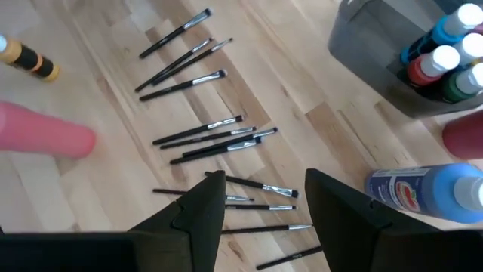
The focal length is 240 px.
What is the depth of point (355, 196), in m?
0.077
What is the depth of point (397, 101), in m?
0.337
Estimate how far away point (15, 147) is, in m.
0.252
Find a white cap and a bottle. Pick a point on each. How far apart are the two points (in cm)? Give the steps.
White cap: at (440, 61), depth ≈ 25.4 cm
Bottle: at (19, 56), depth ≈ 32.0 cm
Difference across the image ≈ 50.5 cm
Depth difference = 32.0 − 25.4 = 6.6 cm
Total distance = √(difference across the image² + depth difference²) = √(50.5² + 6.6²) = 50.9 cm
